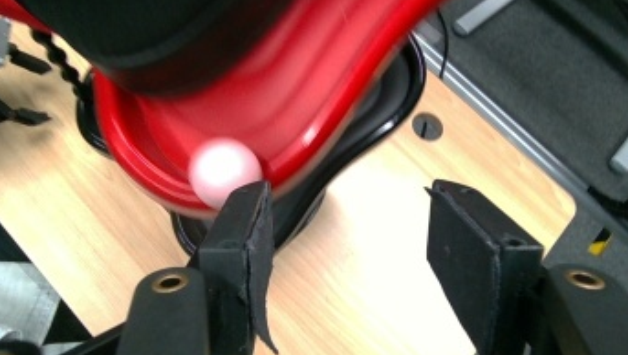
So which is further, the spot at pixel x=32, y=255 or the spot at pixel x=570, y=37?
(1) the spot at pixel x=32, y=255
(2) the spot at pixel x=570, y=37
2
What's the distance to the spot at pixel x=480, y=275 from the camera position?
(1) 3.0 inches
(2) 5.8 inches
1
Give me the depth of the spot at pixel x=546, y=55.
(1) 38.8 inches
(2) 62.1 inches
2
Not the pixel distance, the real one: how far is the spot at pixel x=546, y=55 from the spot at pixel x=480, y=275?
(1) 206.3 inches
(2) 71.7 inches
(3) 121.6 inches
2
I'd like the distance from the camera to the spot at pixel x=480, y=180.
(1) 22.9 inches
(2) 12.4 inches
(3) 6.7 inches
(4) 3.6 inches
1
